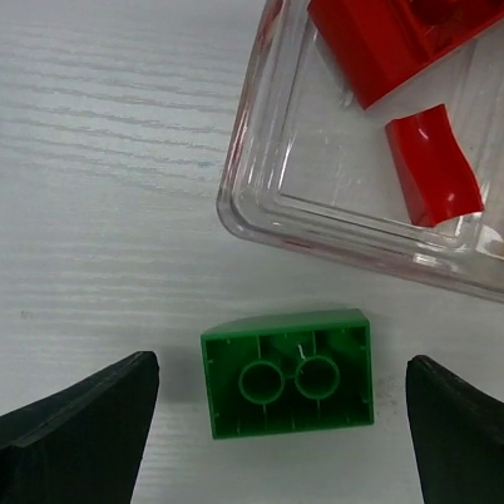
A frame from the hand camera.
From the fingertips, the distance to the upturned green brick at 287,372 comes to 0.7 centimetres.
